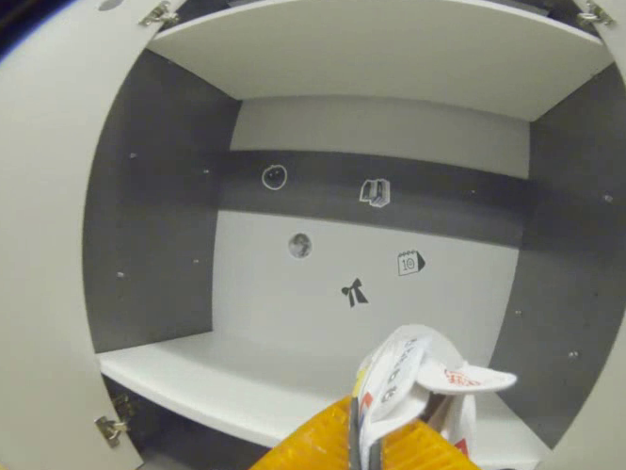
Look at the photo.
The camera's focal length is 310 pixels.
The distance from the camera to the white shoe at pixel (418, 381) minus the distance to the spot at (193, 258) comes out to -0.346 meters.
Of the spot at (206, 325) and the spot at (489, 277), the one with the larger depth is the spot at (206, 325).
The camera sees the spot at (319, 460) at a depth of 0.076 meters.
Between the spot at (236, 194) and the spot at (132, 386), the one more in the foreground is the spot at (132, 386).
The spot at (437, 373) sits 0.120 meters from the camera.
